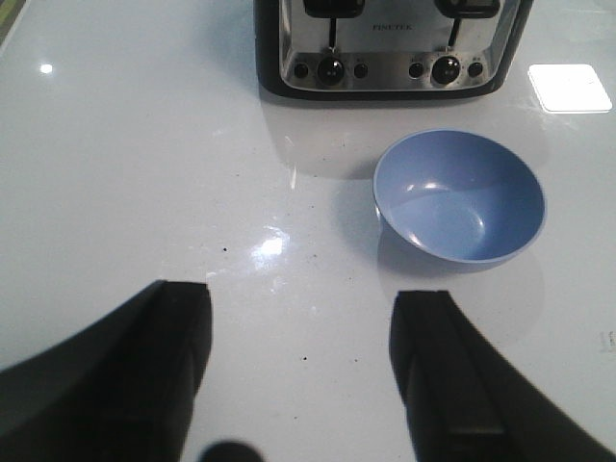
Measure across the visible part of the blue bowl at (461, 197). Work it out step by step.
Actual size: about 13.3 cm
Edges: (375, 169), (541, 224)
Apparent size = sqrt((541 - 375)^2 + (224 - 169)^2) = 175 px
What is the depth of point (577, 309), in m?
0.378
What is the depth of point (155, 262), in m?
0.401
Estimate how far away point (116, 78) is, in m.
0.541
